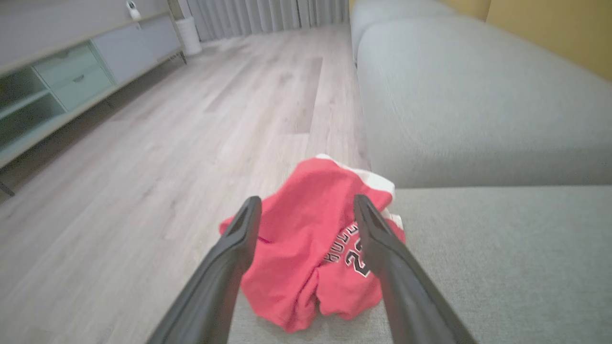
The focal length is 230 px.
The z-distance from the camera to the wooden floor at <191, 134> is 1.309 m.
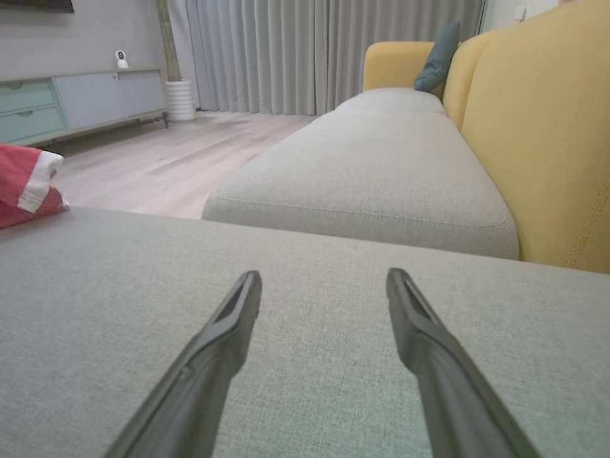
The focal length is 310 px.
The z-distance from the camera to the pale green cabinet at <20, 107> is 1.875 m.
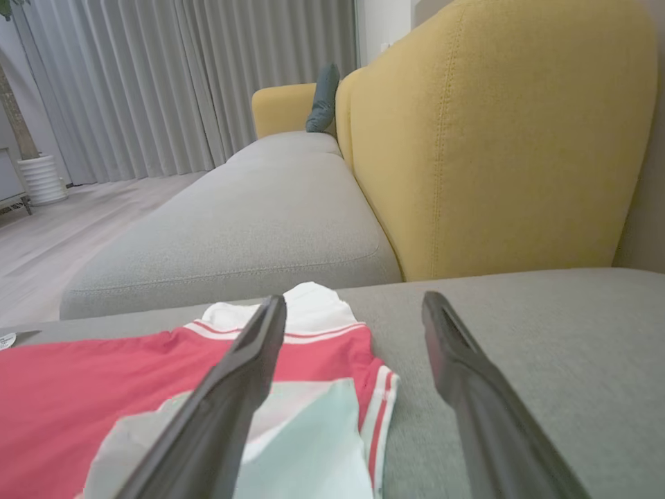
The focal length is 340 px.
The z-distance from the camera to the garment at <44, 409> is 0.233 m.
